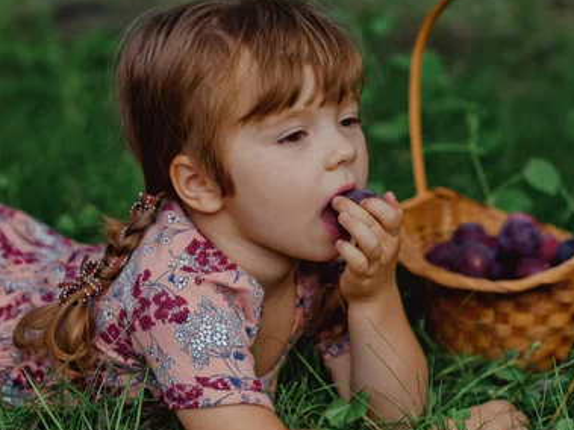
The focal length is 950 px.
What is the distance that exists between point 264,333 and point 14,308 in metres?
0.62

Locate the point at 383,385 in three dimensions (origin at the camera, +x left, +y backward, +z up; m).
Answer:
(-0.20, -1.92, -0.35)

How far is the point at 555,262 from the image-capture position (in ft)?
7.37

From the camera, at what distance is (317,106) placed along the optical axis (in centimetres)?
178

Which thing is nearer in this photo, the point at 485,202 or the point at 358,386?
the point at 358,386

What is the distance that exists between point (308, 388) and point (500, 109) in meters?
2.03

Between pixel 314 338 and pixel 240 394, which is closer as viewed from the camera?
pixel 240 394

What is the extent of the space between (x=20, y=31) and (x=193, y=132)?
153 inches

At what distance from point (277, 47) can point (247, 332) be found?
1.85 ft

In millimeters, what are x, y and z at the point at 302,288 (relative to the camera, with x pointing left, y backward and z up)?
(-34, -2143, -167)

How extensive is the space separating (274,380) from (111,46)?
118 inches

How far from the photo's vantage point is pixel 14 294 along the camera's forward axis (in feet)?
7.40

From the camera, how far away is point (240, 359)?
178cm

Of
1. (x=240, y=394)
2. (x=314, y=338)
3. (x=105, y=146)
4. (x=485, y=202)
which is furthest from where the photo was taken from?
(x=105, y=146)

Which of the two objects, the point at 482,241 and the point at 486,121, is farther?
the point at 486,121

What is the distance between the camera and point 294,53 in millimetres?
1766

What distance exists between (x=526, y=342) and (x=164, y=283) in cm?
85

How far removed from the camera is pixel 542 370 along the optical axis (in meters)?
2.16

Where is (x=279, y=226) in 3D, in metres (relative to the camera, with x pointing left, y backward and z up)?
(0.01, -1.80, -0.02)

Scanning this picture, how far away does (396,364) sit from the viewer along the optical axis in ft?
6.28

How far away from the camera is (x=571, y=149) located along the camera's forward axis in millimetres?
3590

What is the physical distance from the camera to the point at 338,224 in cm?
180

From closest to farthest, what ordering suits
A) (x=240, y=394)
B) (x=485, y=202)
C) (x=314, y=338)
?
(x=240, y=394)
(x=314, y=338)
(x=485, y=202)
